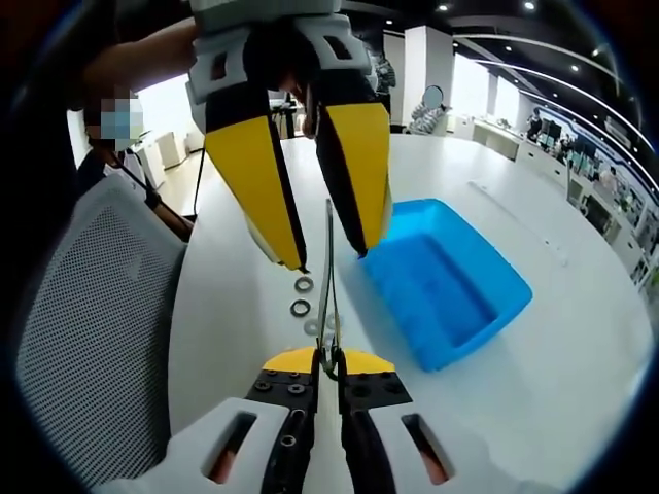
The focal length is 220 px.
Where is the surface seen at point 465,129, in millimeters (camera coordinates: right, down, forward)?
(1921, -1749, 2298)

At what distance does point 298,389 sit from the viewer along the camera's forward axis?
67 mm

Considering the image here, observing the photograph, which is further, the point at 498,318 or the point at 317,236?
the point at 317,236

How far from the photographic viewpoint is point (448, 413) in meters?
0.116

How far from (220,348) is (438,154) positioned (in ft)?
2.314

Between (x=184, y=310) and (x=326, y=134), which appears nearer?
(x=326, y=134)

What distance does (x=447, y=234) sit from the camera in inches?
9.28

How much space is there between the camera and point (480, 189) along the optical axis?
0.396 metres

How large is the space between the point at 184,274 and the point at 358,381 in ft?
0.799

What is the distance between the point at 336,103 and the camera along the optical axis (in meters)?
0.059

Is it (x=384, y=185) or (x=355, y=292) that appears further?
(x=355, y=292)

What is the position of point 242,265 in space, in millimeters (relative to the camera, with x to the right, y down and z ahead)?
(-102, 15, 237)

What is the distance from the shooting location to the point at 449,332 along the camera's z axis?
168mm

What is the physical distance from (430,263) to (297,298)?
0.503ft

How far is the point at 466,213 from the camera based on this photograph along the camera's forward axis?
319 millimetres

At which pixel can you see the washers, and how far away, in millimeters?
(300, 307), 197 millimeters

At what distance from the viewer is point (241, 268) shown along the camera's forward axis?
234mm

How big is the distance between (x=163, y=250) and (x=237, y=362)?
18.8 cm
